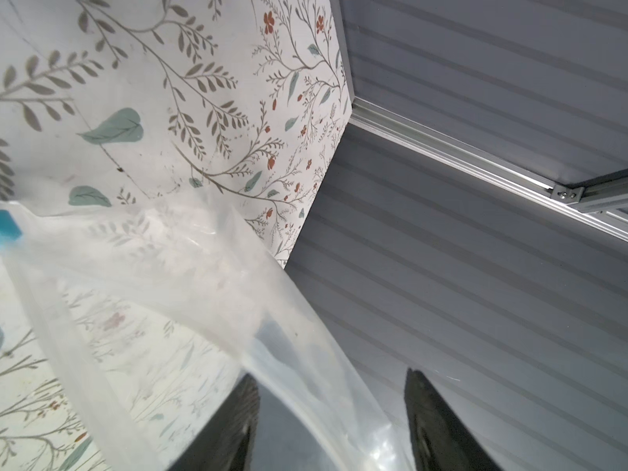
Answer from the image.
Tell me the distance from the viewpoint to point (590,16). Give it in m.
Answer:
0.208 m.
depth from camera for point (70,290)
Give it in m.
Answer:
0.167 m.
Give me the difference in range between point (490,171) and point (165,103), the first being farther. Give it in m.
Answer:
0.326 m.
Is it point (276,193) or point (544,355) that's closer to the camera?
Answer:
Point (276,193).
